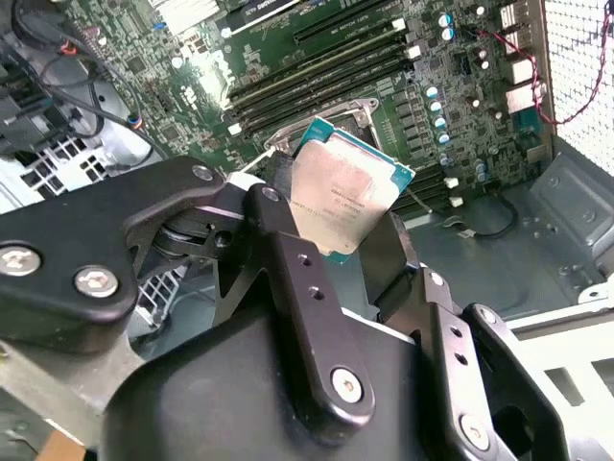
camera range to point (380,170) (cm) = 14
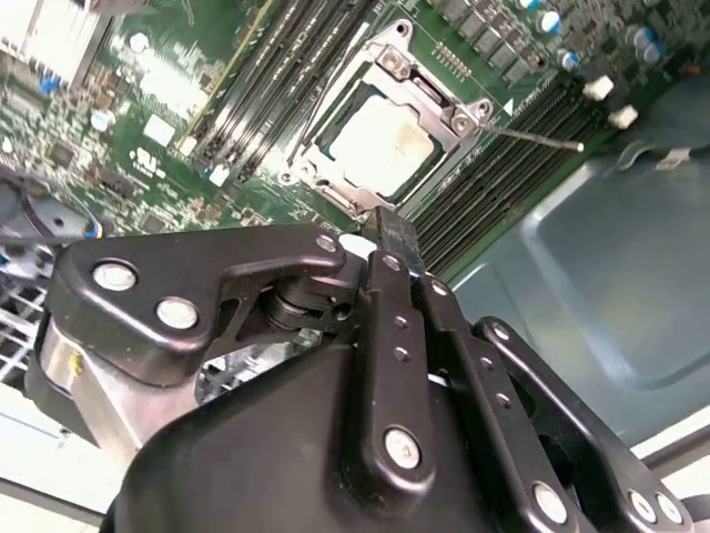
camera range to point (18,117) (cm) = 22
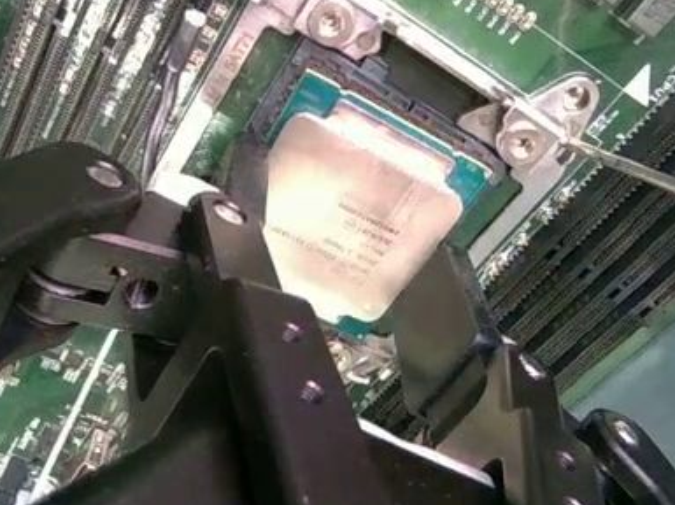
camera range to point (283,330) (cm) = 9
